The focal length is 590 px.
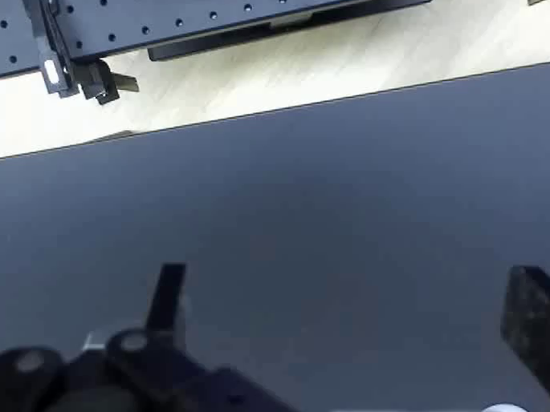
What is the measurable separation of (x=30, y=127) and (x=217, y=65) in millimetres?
447

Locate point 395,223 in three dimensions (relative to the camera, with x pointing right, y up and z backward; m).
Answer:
(0.117, -0.017, -0.584)

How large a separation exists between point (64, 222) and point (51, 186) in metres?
0.04

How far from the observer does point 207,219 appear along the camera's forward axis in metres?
0.58

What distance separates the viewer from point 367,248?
589mm

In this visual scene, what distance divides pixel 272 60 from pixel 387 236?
781mm

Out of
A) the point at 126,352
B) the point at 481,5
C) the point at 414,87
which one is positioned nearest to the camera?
the point at 126,352

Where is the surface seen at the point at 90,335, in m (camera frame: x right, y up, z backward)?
(-0.194, -0.136, -0.606)

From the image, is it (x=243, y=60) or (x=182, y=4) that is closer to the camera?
(x=182, y=4)

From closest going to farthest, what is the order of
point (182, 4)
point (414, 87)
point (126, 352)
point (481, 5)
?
point (126, 352) → point (182, 4) → point (414, 87) → point (481, 5)

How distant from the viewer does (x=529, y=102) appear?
1.849 feet

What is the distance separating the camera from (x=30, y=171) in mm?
573

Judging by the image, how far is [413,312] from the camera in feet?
1.98

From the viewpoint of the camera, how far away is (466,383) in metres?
0.62

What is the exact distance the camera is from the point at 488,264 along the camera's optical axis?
1.947 ft

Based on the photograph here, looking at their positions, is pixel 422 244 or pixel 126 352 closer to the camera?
pixel 126 352

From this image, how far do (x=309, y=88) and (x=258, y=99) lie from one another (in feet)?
0.37

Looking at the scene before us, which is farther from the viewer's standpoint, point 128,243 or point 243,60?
point 243,60

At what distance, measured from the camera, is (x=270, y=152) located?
57.0 cm

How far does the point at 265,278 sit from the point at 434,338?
183 mm

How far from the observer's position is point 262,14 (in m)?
0.52

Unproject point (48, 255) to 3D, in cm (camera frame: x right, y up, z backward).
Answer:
(-23.2, -5.1, -59.0)

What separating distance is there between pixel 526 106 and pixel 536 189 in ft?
0.26
